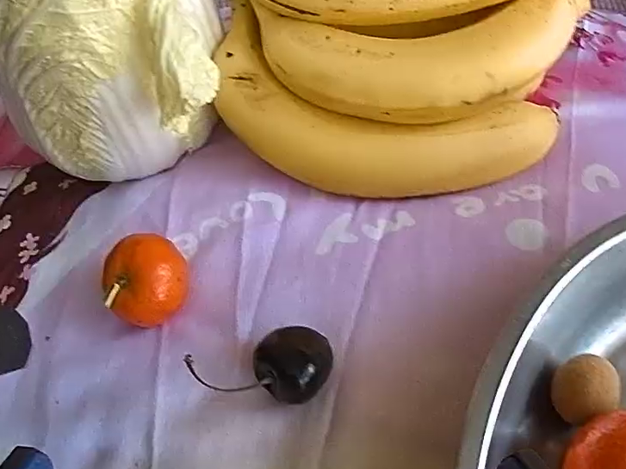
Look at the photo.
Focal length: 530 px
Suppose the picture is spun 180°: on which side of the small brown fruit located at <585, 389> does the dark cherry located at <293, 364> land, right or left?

Right

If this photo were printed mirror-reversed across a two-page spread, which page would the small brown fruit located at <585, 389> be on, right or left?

Left

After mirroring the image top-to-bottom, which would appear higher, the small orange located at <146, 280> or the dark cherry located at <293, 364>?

The dark cherry

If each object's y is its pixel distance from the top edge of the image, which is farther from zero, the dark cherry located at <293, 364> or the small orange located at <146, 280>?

The dark cherry

